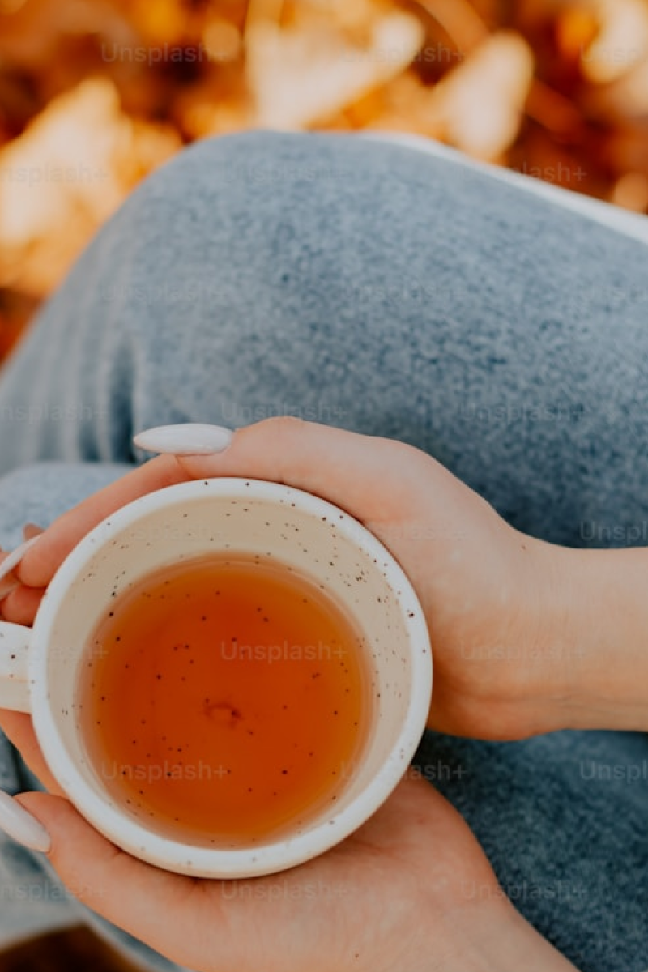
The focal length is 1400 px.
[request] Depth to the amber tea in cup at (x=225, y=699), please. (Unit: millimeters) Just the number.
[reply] 352
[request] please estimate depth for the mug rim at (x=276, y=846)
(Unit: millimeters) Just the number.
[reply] 300
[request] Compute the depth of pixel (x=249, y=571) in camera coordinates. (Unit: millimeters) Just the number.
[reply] 361
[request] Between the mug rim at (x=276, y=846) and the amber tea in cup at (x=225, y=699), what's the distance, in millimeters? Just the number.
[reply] 59
